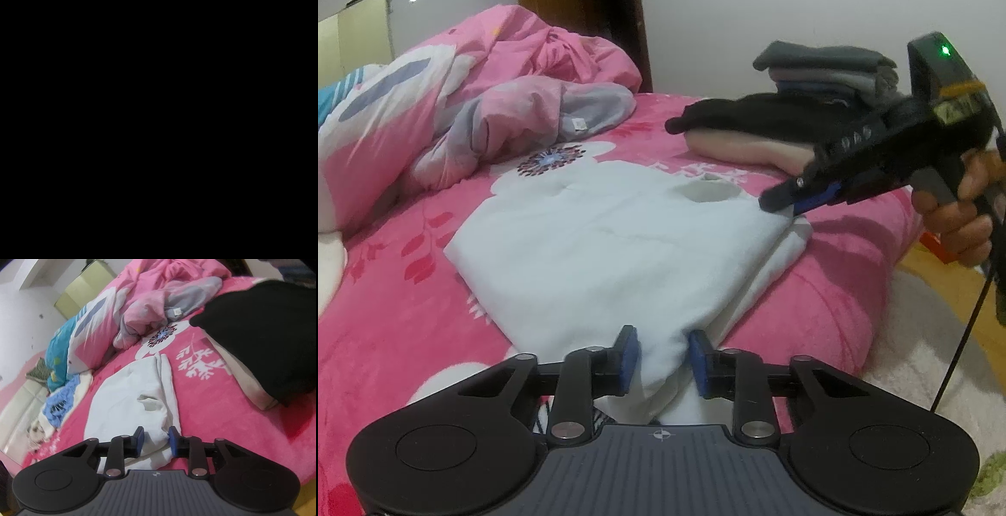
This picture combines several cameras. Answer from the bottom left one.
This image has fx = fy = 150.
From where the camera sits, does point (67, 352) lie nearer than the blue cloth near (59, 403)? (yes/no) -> No
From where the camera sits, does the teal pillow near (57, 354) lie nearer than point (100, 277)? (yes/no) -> Yes
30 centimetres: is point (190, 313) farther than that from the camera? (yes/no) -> Yes
